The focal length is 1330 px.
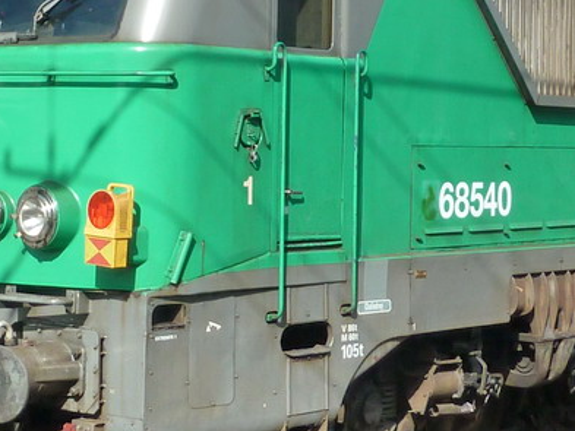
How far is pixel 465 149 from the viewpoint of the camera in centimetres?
720

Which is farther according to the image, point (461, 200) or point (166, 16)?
point (461, 200)

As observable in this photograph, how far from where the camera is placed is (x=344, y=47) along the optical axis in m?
6.47

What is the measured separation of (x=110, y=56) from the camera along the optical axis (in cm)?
578

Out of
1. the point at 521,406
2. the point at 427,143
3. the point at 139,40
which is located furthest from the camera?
the point at 521,406

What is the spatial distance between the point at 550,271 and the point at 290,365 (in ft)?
7.00

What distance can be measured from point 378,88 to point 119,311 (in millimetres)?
1859

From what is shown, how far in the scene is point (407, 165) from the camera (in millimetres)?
6862

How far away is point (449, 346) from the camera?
24.7 ft

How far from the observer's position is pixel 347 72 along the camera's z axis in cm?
647

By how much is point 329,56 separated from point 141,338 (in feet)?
5.66

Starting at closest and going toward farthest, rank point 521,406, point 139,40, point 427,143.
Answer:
point 139,40
point 427,143
point 521,406

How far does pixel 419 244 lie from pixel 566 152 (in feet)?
4.65

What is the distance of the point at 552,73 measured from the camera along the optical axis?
25.3 feet

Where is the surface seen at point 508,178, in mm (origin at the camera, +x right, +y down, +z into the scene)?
(1239, -207, 7490)

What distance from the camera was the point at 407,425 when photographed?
7.42 meters

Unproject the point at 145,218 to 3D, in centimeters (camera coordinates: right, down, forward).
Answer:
(-61, 1, 574)

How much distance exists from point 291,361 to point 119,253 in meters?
1.15

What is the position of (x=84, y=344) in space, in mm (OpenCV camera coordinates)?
(-883, 558, 5763)

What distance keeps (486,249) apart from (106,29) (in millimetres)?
2593

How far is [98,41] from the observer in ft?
19.3
